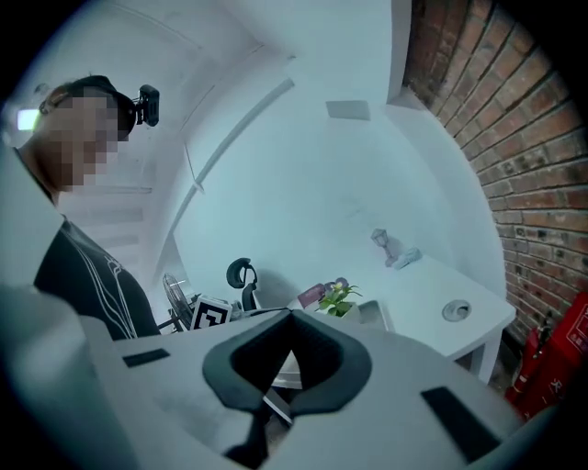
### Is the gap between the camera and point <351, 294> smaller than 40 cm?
no

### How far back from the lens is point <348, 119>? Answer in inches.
24.1 in

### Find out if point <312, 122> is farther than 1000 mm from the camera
no

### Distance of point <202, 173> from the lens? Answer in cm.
109.7 cm

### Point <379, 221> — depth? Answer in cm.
62.8 cm

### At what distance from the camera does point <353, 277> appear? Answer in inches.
27.5 in

